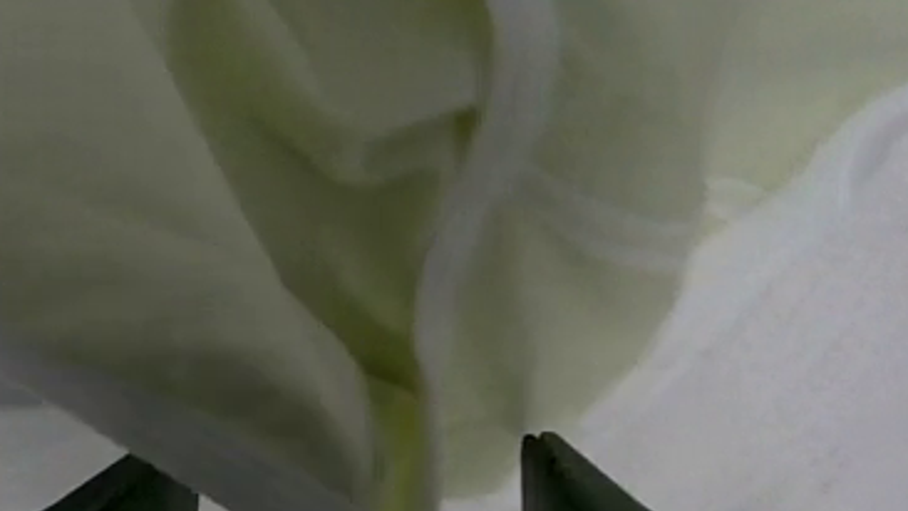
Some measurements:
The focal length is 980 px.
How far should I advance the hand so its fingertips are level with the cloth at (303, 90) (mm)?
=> 17 mm ahead.
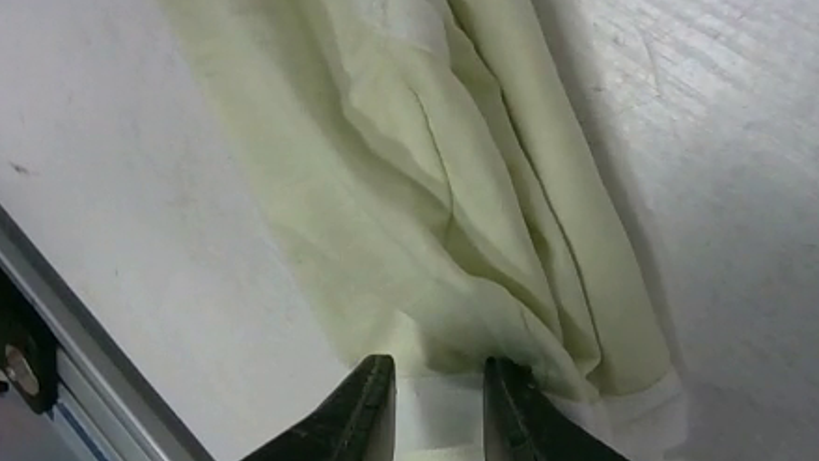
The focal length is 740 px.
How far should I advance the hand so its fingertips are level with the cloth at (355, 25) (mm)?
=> 45 mm ahead.
